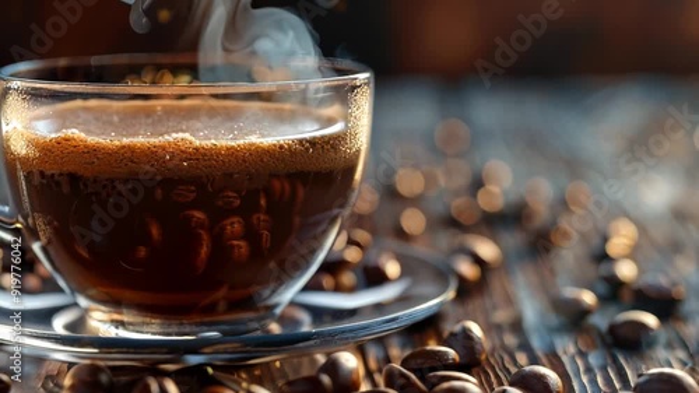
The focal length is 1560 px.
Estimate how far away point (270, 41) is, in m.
0.366
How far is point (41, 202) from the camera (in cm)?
31.2
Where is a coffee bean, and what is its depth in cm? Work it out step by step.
Pixel: (429, 358)
Opposite edges: (400, 362), (457, 355)
Apparent size = sqrt((457 - 400)^2 + (362 - 355)^2) = 57 px
Physical size: about 1.1 cm
Depth = focal length * physical size / apparent size = 1560 * 1.1 / 57 = 30.1 cm
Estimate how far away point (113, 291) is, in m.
0.313
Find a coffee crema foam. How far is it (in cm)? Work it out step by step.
Pixel: (186, 139)
Opposite edges: (4, 139), (365, 136)
Apparent size = sqrt((365 - 4)^2 + (139 - 136)^2) = 361 px
Physical size: about 7.2 cm
Depth = focal length * physical size / apparent size = 1560 * 7.2 / 361 = 31.1 cm
